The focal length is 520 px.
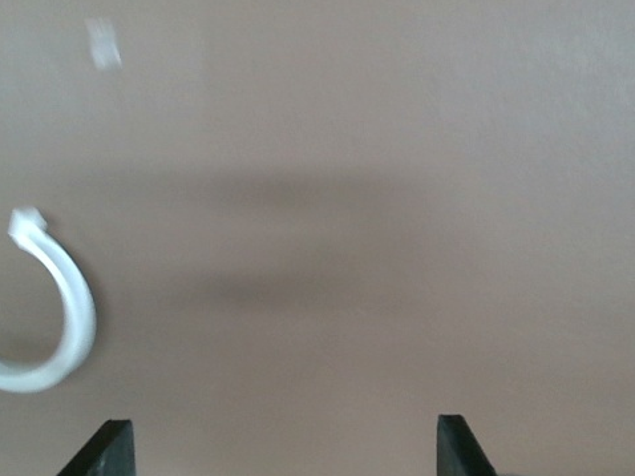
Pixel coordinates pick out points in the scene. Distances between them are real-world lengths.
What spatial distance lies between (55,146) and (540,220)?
420 mm

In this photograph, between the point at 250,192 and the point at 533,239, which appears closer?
the point at 533,239

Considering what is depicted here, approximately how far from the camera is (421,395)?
0.45 meters

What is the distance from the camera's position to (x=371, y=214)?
425mm

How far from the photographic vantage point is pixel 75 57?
43.8 cm

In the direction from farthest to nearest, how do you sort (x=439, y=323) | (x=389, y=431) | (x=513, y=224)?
(x=389, y=431)
(x=439, y=323)
(x=513, y=224)

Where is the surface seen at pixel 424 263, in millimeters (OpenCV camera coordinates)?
(89, 22, 426)

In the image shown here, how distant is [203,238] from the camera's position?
0.46m

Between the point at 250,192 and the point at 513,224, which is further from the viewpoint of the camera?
the point at 250,192

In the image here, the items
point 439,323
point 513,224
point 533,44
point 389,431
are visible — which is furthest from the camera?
point 389,431

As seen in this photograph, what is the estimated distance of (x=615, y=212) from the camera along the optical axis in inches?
15.42

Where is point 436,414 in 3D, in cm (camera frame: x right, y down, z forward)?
(10.5, 15.6, 45.5)

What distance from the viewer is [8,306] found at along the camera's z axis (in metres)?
0.51

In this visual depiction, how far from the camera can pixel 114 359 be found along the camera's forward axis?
0.50 m

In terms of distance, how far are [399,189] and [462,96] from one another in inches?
3.39

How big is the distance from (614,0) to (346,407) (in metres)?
0.39

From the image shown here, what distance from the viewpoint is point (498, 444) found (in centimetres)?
45.1

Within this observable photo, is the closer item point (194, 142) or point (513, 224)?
point (513, 224)

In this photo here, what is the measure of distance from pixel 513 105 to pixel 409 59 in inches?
3.39

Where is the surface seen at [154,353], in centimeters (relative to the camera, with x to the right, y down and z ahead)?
(-15.5, 10.9, 49.0)

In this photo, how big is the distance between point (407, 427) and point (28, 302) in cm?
38.1

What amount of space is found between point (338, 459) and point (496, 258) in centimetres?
23.8

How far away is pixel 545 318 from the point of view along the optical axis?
41.9 cm
